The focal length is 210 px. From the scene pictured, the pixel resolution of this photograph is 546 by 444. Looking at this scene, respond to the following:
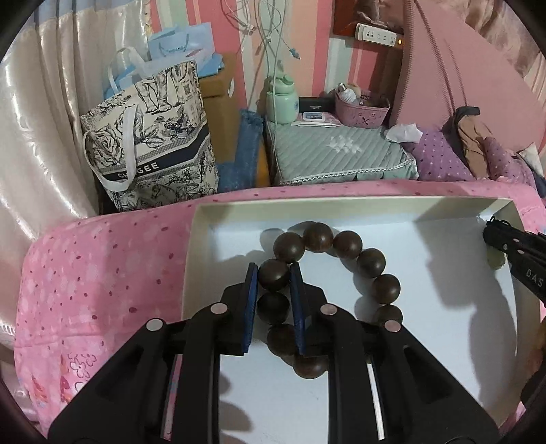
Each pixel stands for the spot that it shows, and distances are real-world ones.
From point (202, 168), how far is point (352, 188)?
1.058 ft

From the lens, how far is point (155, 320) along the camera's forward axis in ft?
0.210

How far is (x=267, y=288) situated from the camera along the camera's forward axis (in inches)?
4.45

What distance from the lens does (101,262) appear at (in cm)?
13.1

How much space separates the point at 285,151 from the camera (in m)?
0.609

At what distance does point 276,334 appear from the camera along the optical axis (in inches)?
3.86

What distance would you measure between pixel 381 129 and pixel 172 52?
0.751 m

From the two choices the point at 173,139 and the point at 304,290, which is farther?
the point at 173,139

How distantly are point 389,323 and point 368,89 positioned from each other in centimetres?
87.2

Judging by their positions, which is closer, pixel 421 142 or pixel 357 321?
pixel 357 321

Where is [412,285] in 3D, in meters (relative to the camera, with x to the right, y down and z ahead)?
(0.100, 0.048, 0.122)

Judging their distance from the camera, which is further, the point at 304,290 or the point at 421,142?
the point at 421,142

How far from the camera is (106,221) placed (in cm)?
15.9

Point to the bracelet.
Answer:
(351, 253)

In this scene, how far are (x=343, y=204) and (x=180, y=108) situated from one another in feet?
1.020

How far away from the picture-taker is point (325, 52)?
0.533 metres

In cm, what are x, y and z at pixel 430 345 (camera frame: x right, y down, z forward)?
(11.3, 9.1, 9.8)

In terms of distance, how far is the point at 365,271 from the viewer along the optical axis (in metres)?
0.119
